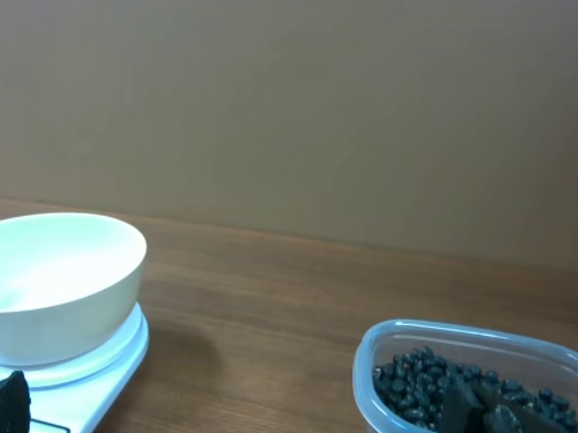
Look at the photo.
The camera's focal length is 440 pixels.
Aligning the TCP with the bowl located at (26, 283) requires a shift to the left.
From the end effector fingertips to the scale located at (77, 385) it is 27 cm.
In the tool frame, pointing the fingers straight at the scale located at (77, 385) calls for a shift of 12 cm left and 16 cm down.
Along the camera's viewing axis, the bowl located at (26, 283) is 40 cm out.
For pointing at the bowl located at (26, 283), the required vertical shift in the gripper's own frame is down.
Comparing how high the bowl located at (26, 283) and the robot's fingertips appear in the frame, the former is higher.
